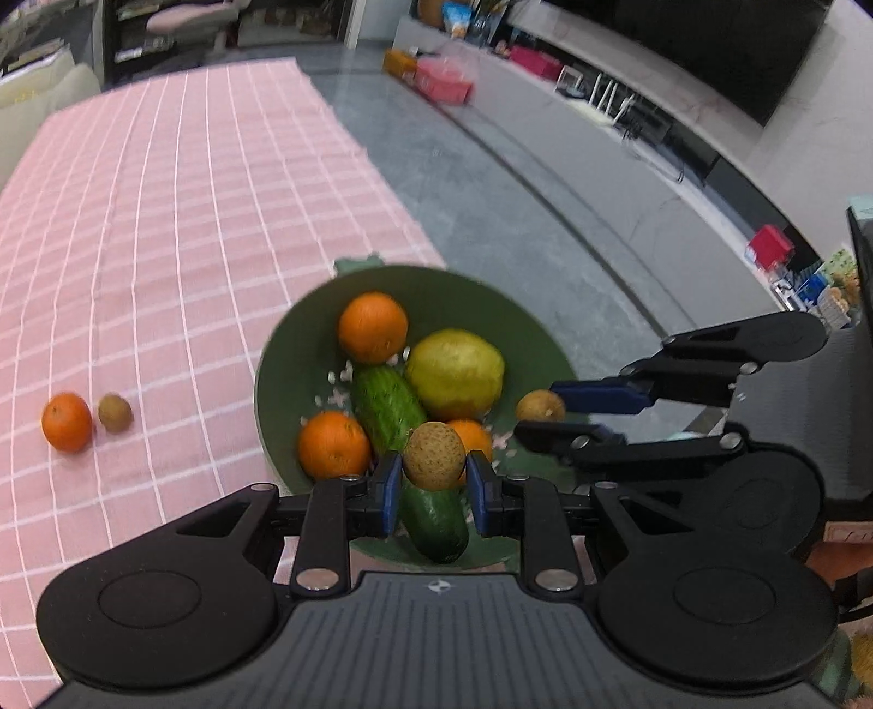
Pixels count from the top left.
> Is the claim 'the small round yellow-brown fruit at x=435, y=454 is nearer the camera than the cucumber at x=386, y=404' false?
no
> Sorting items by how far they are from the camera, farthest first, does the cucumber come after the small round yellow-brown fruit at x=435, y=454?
no
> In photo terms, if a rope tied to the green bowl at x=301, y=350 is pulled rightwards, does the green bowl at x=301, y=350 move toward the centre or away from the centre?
toward the centre
